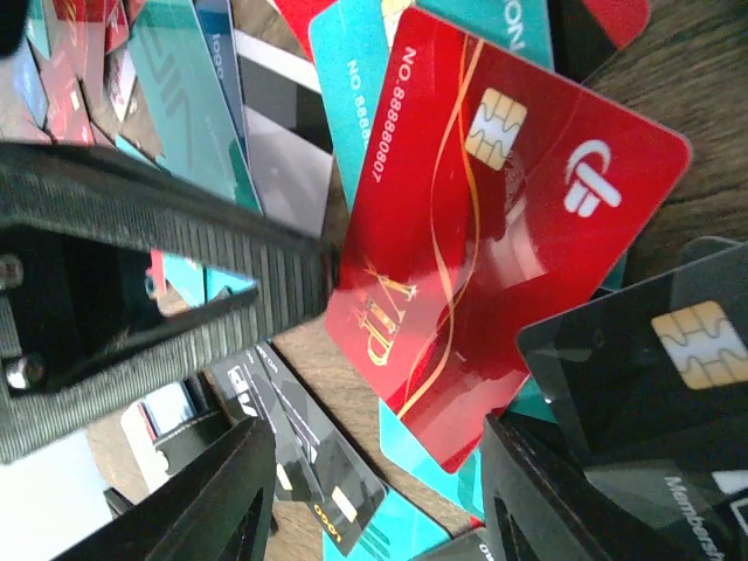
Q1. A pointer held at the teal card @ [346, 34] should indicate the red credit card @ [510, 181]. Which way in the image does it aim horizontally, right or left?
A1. right

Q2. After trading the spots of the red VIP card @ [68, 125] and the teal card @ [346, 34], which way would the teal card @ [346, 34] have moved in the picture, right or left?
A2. left

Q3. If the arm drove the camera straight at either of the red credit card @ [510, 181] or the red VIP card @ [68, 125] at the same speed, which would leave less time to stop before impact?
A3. the red credit card

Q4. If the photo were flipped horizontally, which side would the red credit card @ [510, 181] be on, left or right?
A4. left

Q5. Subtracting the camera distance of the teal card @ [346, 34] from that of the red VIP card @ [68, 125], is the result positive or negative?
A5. positive

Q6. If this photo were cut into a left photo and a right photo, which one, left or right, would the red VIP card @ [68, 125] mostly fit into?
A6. left

